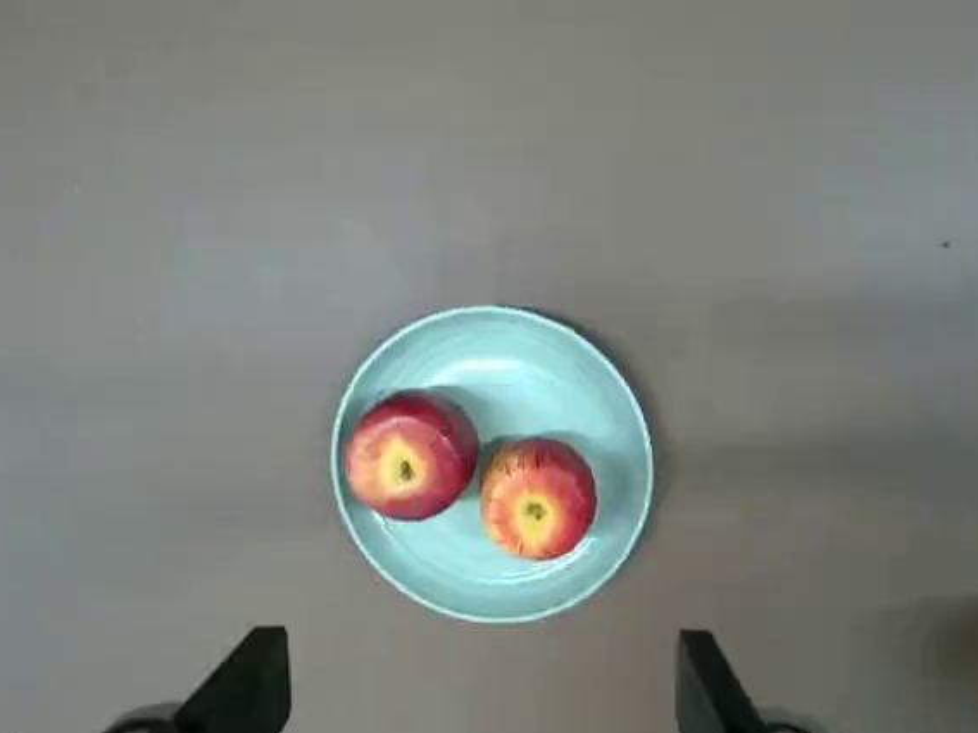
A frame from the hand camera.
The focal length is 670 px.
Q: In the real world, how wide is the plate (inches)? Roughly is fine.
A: Roughly 8in.
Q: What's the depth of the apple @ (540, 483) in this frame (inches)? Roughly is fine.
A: Roughly 15in.
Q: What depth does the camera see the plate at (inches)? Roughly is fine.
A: Roughly 16in.
